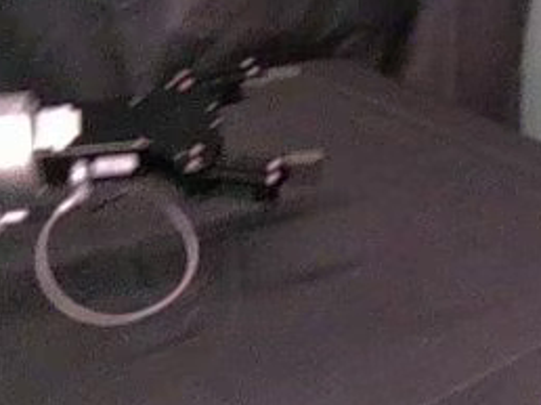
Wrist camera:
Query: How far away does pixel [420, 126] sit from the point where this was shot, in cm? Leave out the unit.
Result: 74.8
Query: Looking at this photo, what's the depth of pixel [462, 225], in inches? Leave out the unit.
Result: 22.6
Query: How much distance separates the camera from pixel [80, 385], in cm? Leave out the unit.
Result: 48.0
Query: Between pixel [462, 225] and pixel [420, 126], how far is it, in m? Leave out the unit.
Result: 0.194
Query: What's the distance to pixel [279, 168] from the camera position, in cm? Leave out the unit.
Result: 45.6
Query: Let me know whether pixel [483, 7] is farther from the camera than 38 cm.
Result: Yes.
